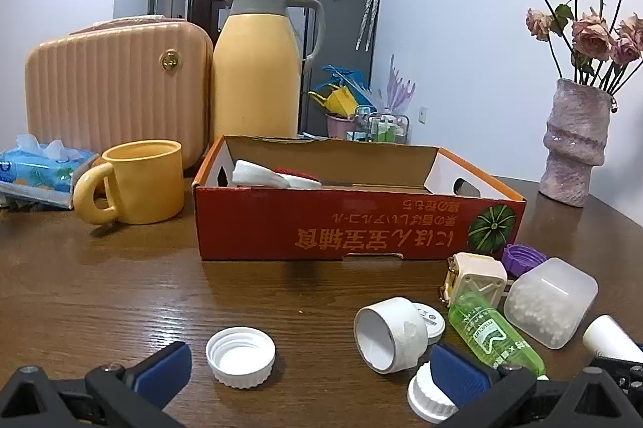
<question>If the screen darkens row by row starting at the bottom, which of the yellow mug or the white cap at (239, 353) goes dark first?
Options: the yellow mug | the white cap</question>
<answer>the white cap</answer>
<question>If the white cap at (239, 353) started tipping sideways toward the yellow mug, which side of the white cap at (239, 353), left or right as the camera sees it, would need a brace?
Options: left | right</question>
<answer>left</answer>
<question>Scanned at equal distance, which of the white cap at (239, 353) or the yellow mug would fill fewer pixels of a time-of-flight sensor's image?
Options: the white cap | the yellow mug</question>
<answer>the white cap</answer>
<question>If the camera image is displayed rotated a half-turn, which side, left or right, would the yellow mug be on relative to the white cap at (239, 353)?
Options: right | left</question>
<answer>right</answer>
